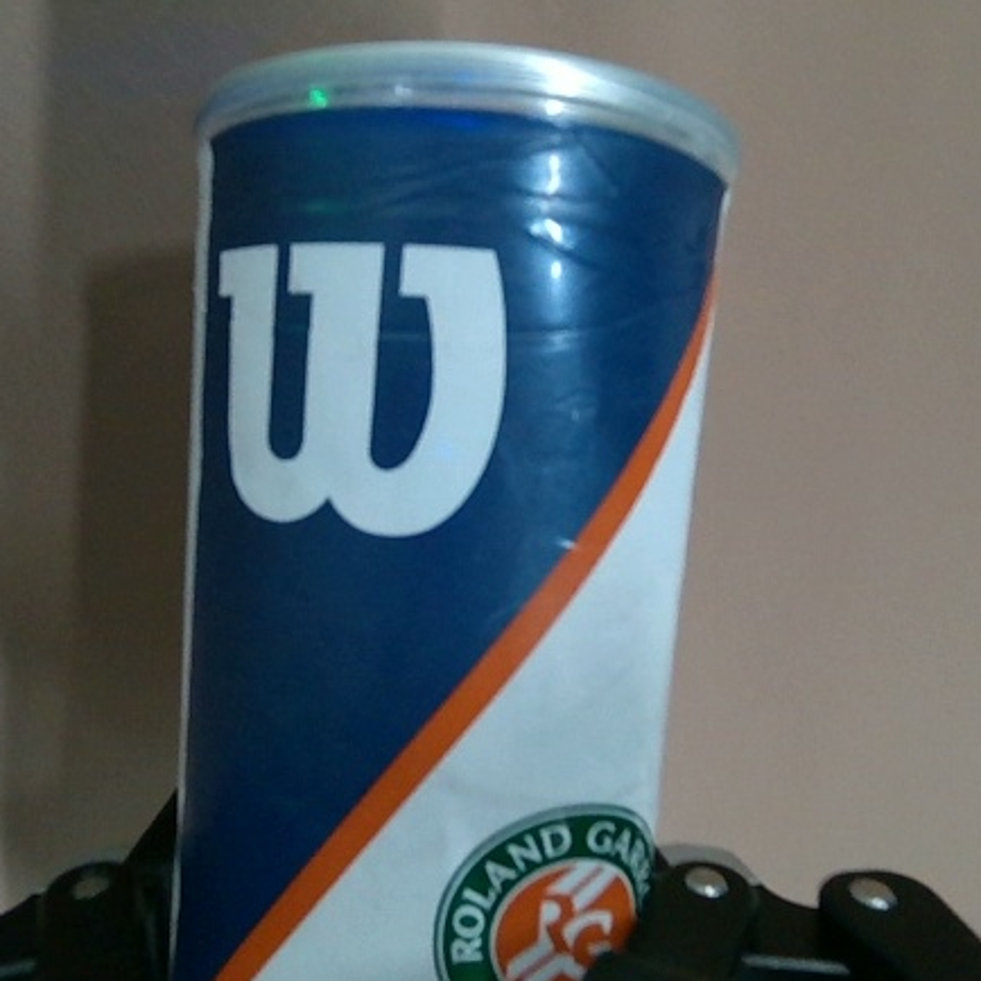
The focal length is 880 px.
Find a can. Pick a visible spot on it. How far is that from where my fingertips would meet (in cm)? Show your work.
Where the fingertips would meet: at (399, 789), depth ≈ 16.4 cm
Can: at (459, 240), depth ≈ 9.2 cm
Ahead = object depth − fingertip depth = 9.2 − 16.4 = -7.2 cm
Right of the fingertips ≈ 1.1 cm
Down from the fingertips ≈ -8.4 cm
Straight-line distance = √(ahead² + right² + down²) = √((-7.2)² + 1.1² + (-8.4)²) = 11.1 cm
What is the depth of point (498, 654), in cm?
9.6
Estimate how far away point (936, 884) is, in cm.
33.2
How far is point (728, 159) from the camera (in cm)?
10.9
